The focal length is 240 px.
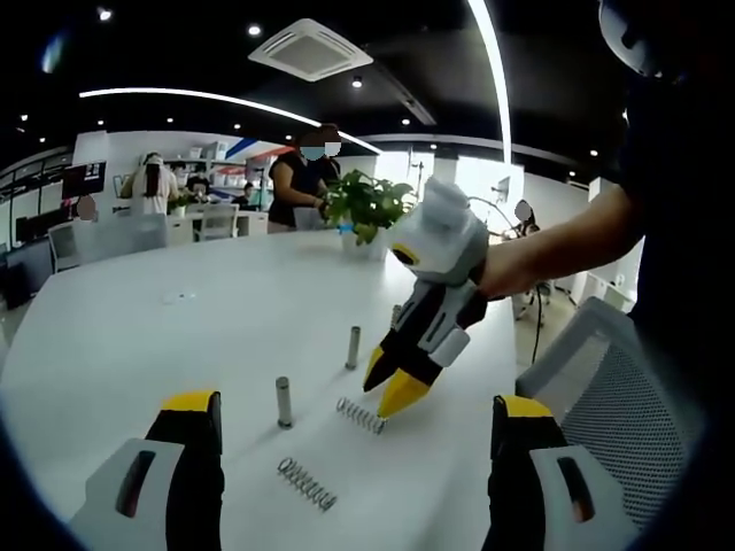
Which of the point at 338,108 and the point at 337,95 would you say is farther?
the point at 338,108

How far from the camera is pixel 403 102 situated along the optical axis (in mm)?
3276

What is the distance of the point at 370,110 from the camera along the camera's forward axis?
3.914m

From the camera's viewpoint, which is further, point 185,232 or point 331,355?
point 185,232

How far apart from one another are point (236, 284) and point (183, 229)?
234.7 centimetres

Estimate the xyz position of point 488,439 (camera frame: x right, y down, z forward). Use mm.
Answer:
(132, 159, 190)

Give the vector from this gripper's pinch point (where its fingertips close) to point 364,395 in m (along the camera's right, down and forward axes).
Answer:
(0.000, 0.063, 0.135)

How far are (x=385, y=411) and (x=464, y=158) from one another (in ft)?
18.034

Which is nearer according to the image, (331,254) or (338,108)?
(331,254)

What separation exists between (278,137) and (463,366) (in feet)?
19.461

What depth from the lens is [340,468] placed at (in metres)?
0.158

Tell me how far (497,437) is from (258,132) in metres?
5.961

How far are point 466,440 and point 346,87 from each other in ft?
14.746

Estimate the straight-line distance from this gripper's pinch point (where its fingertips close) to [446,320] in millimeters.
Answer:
96

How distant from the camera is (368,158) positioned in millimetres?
5646

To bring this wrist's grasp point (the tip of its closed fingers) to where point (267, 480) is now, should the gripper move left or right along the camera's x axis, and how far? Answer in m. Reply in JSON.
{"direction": "left", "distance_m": 0.078}

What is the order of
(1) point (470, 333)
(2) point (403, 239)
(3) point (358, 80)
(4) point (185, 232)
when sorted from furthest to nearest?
(3) point (358, 80) > (4) point (185, 232) > (1) point (470, 333) > (2) point (403, 239)

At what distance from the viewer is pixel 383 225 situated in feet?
2.745

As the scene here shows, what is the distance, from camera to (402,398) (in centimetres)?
18.0

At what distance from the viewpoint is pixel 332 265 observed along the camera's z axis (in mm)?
759

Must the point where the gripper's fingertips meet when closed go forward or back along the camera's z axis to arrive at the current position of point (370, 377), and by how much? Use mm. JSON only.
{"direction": "forward", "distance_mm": 112}

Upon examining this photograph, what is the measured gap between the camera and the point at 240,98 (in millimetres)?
2936

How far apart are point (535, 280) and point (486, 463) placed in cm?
18.0

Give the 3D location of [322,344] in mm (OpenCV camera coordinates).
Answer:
(-57, 85, 339)

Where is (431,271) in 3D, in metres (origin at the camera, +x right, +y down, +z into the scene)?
(0.057, -0.012, 0.195)

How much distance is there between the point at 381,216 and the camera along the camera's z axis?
2.668ft

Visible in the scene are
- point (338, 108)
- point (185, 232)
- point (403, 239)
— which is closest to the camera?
point (403, 239)
